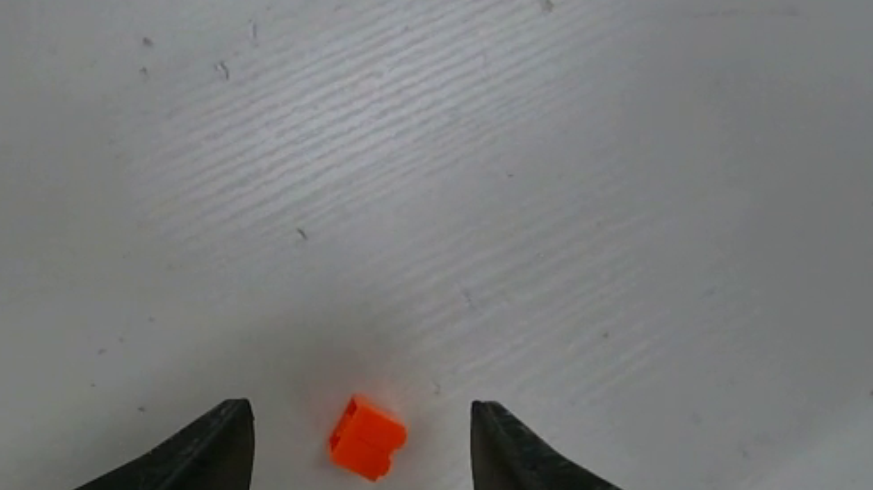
From the viewpoint of this photo, the orange brick @ (367,437) is seventeen centimetres away.
